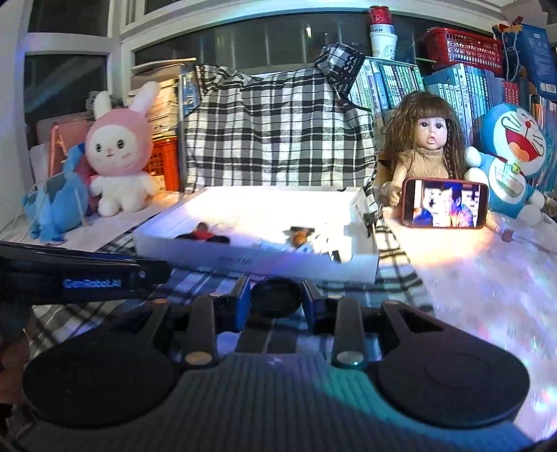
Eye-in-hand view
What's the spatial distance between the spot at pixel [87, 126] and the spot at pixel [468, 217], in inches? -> 34.7
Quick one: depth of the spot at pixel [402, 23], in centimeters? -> 56.0
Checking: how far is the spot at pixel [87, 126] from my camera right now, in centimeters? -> 52.7
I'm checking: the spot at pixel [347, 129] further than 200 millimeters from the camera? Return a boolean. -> True
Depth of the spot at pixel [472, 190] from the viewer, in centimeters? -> 33.7
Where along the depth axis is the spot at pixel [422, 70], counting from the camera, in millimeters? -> 544
